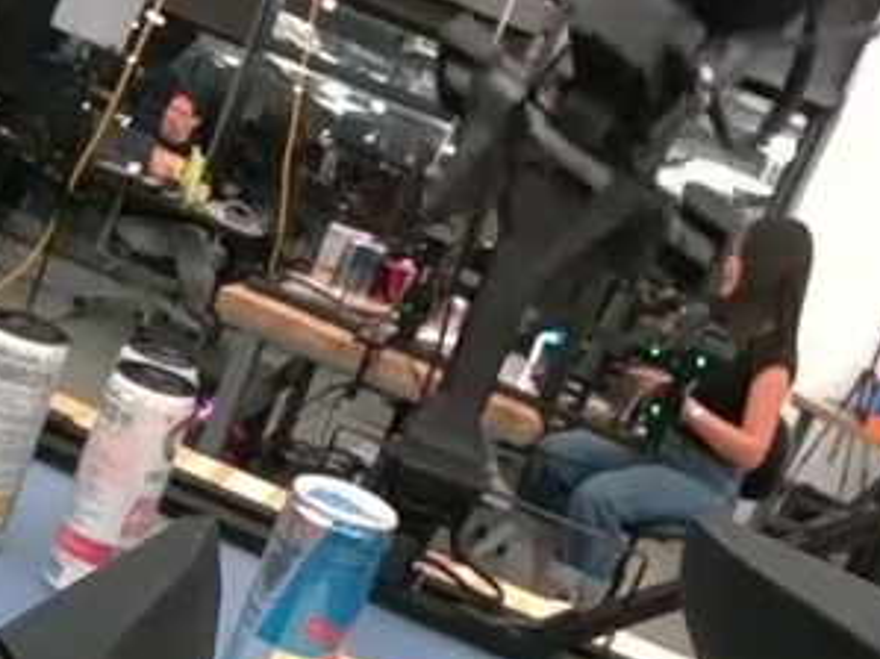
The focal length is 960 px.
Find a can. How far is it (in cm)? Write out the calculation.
Location: (298, 619)
Opposite edges: (244, 604), (344, 647)
Size in the image = √((344 - 244)² + (647 - 604)²) = 109 px
Real size ≈ 4.9 cm
Distance from the camera = focal length × real size / size in the image = 960 × 4.9 / 109 = 43.2 cm
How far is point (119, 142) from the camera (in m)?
3.98
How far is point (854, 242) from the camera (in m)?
4.53
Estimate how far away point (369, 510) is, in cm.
42.4
